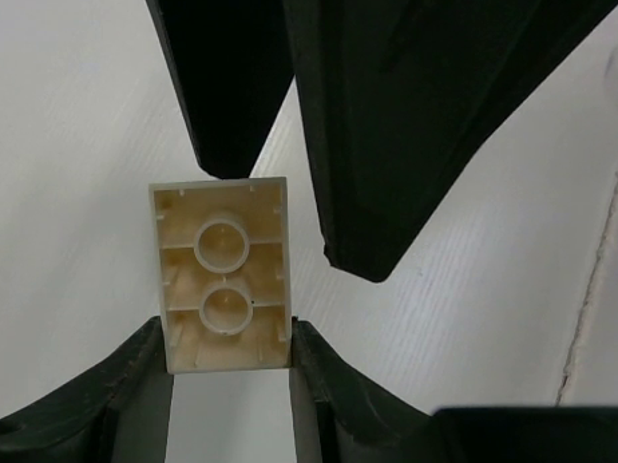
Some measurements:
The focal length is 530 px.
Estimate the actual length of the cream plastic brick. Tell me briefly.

Roughly 0.046 m.

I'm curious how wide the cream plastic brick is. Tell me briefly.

0.030 m

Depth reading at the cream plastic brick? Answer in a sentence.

I'd say 0.123 m.

